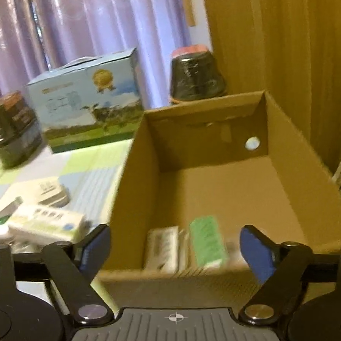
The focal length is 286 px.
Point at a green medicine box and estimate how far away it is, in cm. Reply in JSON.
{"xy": [209, 240], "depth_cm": 30.2}
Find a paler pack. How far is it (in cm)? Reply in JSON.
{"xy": [162, 247], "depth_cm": 34.5}
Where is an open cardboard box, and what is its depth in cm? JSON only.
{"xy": [297, 173], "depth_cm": 34.1}
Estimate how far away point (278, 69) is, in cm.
76.3
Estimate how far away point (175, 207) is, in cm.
44.7
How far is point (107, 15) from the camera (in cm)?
135.5
